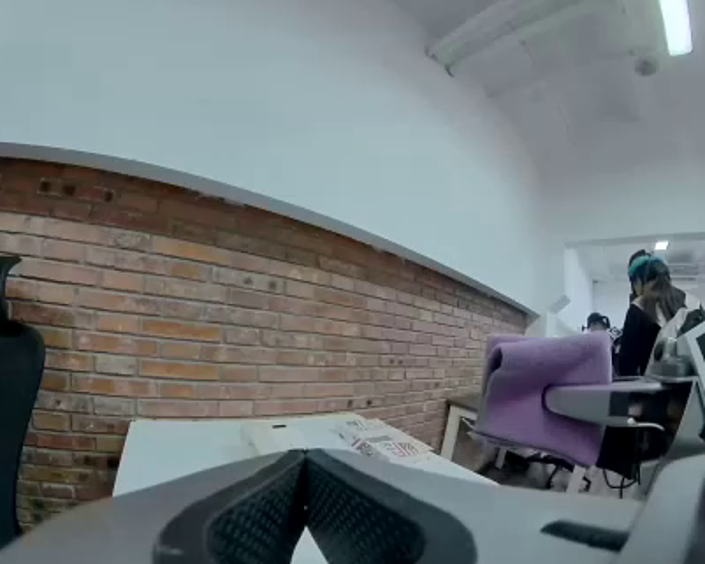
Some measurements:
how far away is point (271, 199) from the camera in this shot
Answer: roughly 73.5 centimeters
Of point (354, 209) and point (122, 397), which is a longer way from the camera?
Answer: point (354, 209)
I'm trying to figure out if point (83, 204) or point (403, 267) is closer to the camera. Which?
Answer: point (83, 204)
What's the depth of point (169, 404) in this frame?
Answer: roughly 59.0 centimeters
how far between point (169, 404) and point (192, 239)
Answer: roughly 49.7 centimeters
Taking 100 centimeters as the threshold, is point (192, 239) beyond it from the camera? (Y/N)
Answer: N
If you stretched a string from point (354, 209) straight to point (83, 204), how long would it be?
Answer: roughly 82.8 centimeters
